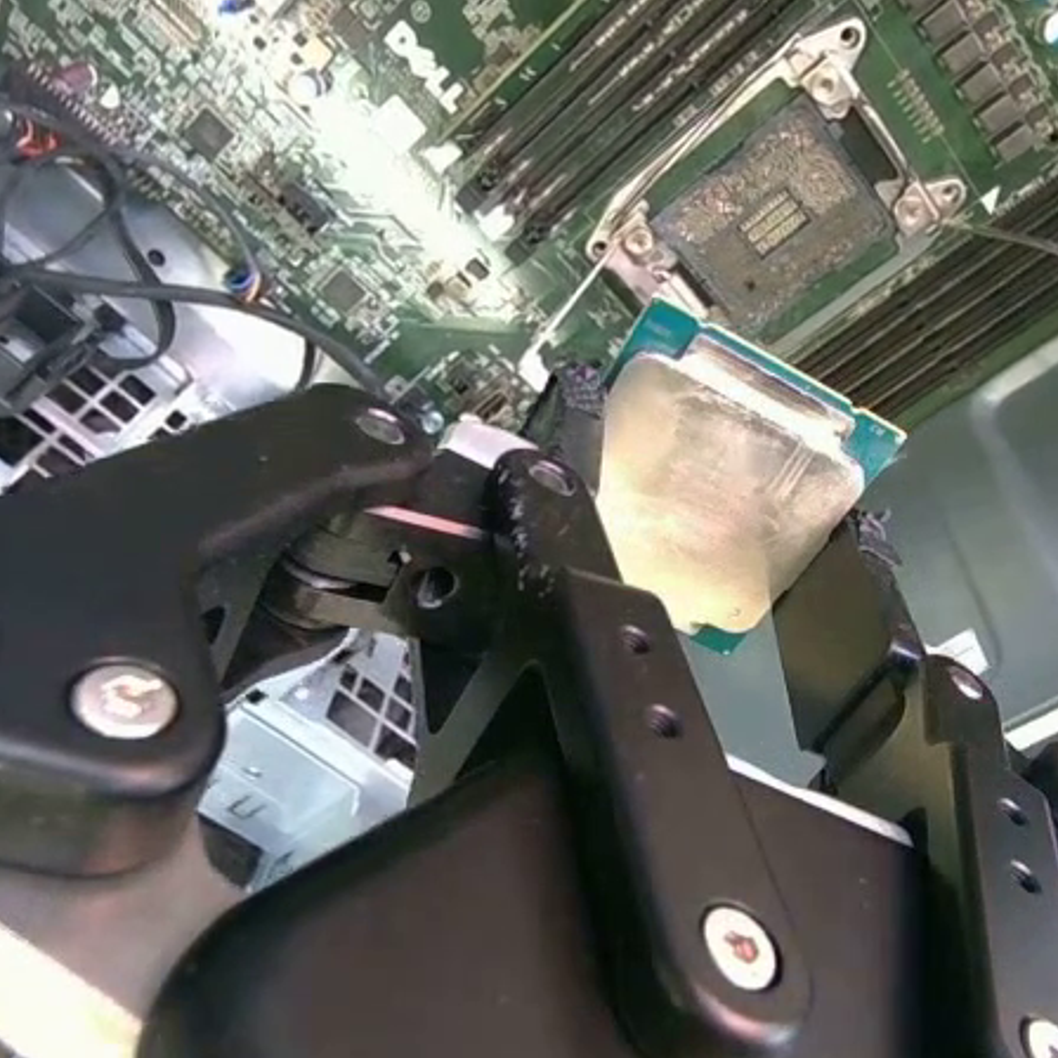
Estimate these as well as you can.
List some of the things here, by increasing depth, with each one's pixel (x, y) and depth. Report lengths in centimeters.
1. metal CPU socket: [792, 209], 28.7 cm
2. black cable: [112, 185], 28.8 cm
3. black cable: [341, 353], 31.0 cm

